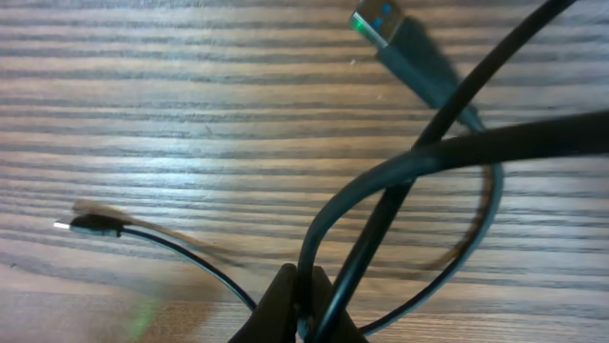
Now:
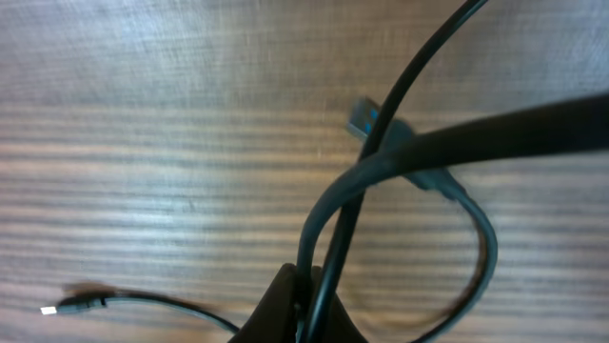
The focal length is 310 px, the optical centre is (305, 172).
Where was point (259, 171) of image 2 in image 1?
[281, 91]
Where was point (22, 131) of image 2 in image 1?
[19, 41]
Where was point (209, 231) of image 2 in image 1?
[226, 160]
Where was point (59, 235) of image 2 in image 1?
[70, 163]
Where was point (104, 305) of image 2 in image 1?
[119, 236]
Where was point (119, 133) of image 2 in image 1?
[126, 45]
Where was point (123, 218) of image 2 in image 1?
[134, 145]
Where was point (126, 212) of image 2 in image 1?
[137, 139]
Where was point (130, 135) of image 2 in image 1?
[138, 48]
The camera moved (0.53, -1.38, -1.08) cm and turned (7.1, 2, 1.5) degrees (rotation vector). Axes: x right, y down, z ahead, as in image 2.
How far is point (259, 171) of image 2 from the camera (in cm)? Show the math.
Same point in image 1: (281, 91)
Lens distortion: small
Without the rotation = (281, 91) rotated by (-7.1, -2, -1.5) degrees = (269, 132)
Disparity in y = 132 − 171 = -39 px
Pixels from centre = 132 − 172 = -40 px
Depth = (focal length × move down − pixels from centre × move ahead) ÷ disparity = (310 × (-1.38) − (-40) × (-1.08)) ÷ (-39) = (-427.8 − 43.2) ÷ (-39) = -471 ÷ (-39) = 12.1 cm
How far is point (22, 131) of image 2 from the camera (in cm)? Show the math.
Same point in image 1: (19, 41)
Lens distortion: small
Without the rotation = (19, 41) rotated by (-7.1, -2, -1.5) degrees = (8, 88)
Disparity in y = 88 − 131 = -43 px
Pixels from centre = 88 − 172 = -84 px
Depth = (focal length × move down − pixels from centre × move ahead) ÷ disparity = (310 × (-1.38) − (-84) × (-1.08)) ÷ (-43) = (-427.8 − 90.72) ÷ (-43) = -518.52 ÷ (-43) = 12.1 cm
